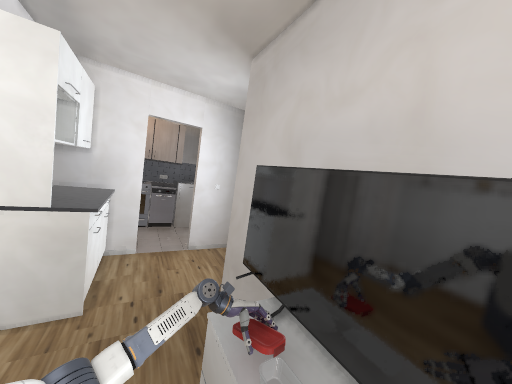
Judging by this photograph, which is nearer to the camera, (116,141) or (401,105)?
(401,105)

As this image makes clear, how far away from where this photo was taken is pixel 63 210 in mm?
1486

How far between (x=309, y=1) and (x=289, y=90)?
0.492 m

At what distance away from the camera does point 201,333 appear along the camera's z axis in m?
1.637

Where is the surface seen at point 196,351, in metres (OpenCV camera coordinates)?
(-0.446, 1.195, 1.471)

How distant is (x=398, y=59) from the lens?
752 millimetres

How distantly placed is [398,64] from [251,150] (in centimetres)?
112.9

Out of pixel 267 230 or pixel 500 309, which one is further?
pixel 267 230

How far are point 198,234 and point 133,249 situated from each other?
0.928 m

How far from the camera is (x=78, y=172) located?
2408 millimetres

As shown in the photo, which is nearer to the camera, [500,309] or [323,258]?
[500,309]

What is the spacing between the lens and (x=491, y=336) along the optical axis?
37.2 cm

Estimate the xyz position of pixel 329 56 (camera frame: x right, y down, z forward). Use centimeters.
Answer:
(39.1, -72.1, 104.5)

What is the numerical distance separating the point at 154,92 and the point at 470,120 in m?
3.132

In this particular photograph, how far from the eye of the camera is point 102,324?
1.586 metres

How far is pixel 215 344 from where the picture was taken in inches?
28.73

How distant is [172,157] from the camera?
4.236m

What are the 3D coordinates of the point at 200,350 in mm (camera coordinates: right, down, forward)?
(-419, 1198, 1483)

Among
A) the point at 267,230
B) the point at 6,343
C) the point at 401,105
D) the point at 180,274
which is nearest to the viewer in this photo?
the point at 401,105

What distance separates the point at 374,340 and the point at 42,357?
77.93 inches

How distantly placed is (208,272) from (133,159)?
183.4 centimetres

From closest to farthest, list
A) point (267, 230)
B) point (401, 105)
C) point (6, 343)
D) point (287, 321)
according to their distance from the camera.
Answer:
1. point (401, 105)
2. point (287, 321)
3. point (267, 230)
4. point (6, 343)

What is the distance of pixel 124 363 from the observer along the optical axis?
406 millimetres
